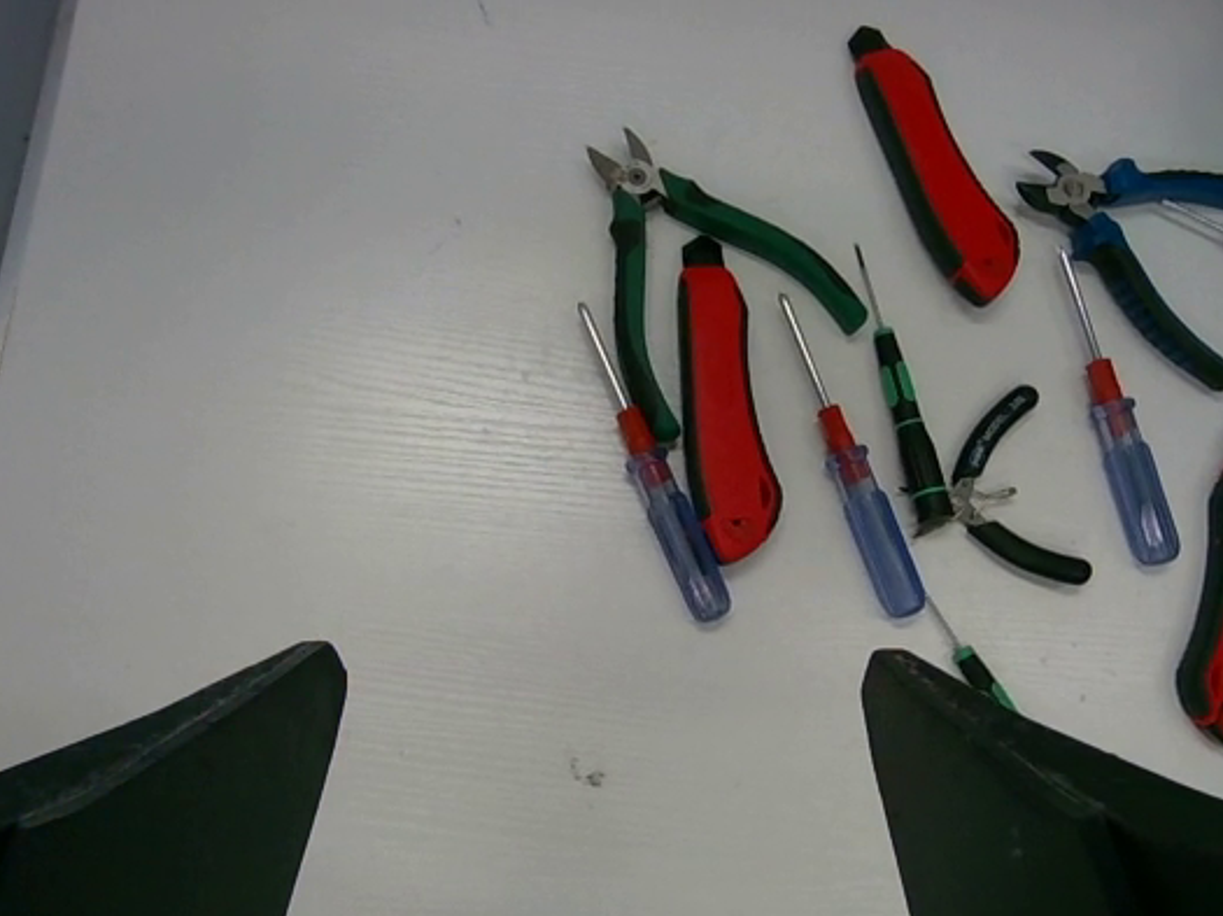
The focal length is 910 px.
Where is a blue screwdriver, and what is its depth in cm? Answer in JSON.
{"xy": [1128, 464], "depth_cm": 43.2}
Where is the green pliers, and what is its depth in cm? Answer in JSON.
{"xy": [637, 185], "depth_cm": 42.9}
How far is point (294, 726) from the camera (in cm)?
13.0
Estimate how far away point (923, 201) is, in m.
0.44
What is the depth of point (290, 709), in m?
0.13
